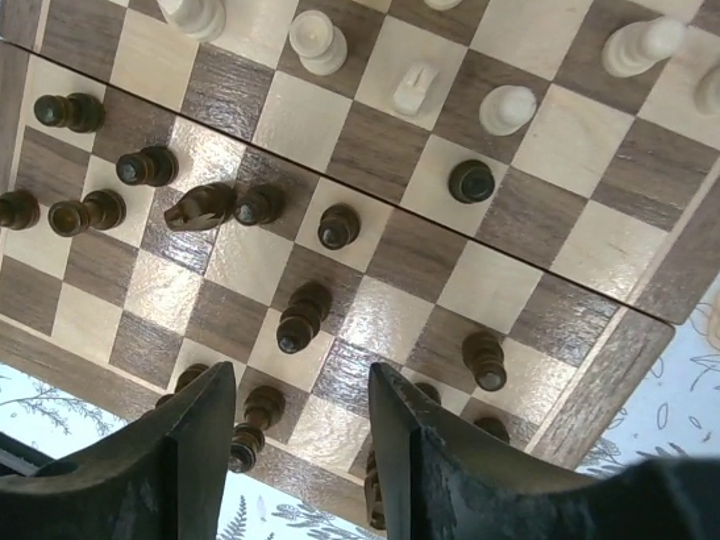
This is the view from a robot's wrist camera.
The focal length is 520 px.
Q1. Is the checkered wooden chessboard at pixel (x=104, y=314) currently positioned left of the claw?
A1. yes

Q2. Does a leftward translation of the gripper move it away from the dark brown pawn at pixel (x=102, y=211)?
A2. no

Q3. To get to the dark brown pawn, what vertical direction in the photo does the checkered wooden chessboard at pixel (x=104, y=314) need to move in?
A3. up

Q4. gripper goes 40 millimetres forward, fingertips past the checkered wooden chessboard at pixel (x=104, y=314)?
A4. no

